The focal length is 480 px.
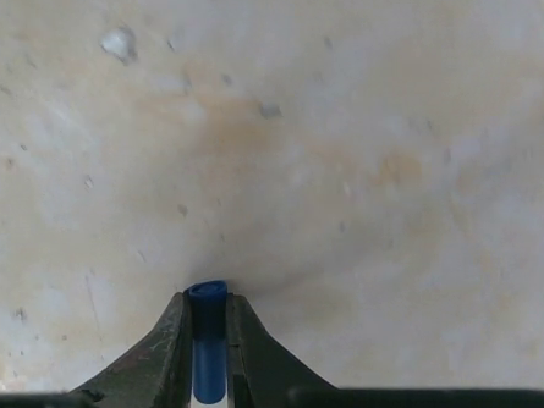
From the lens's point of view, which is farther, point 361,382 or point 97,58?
point 361,382

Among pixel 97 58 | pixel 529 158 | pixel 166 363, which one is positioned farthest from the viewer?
pixel 529 158

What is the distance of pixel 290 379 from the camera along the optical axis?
0.263 feet

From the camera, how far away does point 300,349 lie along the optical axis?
6.32 inches

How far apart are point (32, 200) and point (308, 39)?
0.090m

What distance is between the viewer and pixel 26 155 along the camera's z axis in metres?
0.131

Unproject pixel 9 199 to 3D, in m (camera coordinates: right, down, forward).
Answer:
(-0.077, -0.001, 0.134)

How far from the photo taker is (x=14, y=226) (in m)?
0.136

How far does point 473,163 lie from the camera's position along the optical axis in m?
0.147

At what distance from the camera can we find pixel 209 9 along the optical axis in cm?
12.5

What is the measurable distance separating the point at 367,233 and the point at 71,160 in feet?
0.296

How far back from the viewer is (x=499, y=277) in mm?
160

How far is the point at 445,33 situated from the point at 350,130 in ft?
0.113

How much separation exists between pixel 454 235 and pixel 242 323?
0.254 ft

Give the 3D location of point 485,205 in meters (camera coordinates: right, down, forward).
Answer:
(0.064, 0.001, 0.151)

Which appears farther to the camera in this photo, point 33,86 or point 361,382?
point 361,382

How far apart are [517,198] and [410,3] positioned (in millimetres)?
67

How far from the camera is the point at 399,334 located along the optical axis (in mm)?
163

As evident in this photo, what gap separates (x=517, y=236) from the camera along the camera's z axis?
15.6cm

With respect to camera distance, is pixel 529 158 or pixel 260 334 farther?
pixel 529 158

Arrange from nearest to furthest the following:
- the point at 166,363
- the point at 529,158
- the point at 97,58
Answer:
1. the point at 166,363
2. the point at 97,58
3. the point at 529,158

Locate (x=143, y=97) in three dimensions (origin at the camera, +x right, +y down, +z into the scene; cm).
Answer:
(-3.5, -2.9, 13.0)

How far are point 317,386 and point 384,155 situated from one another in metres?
0.082
